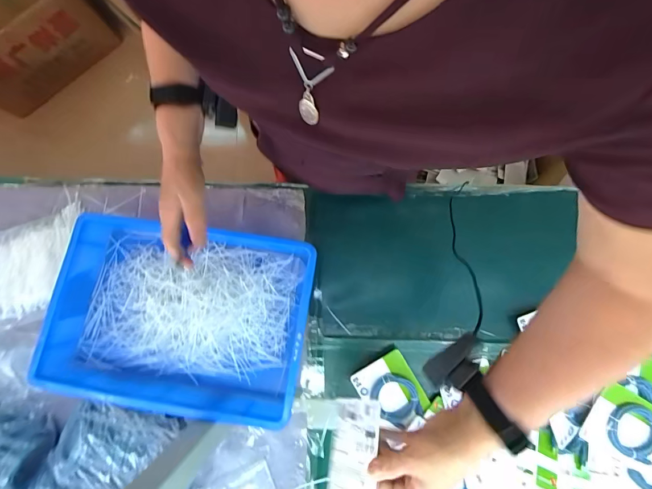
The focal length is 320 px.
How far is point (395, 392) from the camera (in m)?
0.544
